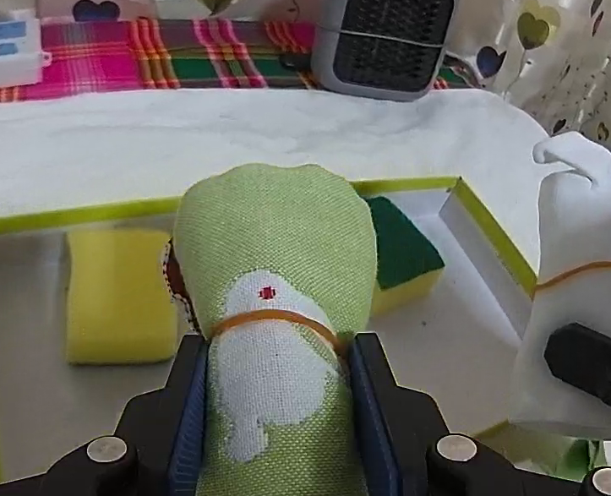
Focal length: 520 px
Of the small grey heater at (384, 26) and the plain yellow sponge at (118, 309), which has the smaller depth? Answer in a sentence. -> Of the small grey heater at (384, 26) and the plain yellow sponge at (118, 309), the camera is closer to the plain yellow sponge.
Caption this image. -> Gripper holding a green and white cloth item
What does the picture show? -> A black gripper holds a light green fabric item with a white shape on it, above a shallow box containing sponges, with a white cloth and a grey device behind.
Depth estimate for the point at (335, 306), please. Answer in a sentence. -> Looking through the camera, the point at (335, 306) is about 123 mm away.
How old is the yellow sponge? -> I can't tell the sponge's age from the photo.
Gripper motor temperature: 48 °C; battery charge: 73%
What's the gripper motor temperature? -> The gripper motor is at 48 °C.
